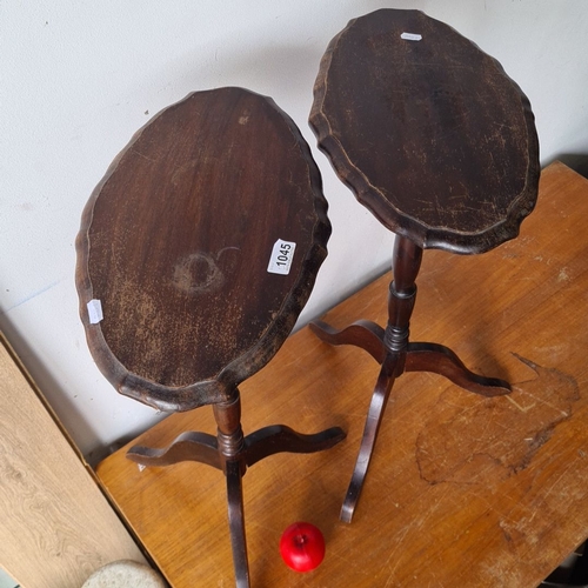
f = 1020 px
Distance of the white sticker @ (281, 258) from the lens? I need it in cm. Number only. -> 102.8
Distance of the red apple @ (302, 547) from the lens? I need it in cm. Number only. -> 131.1
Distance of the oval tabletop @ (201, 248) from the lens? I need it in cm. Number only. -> 103.5
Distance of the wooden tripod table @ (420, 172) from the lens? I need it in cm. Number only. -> 107.2
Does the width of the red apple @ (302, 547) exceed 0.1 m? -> No
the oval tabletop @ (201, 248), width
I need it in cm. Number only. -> 24.2
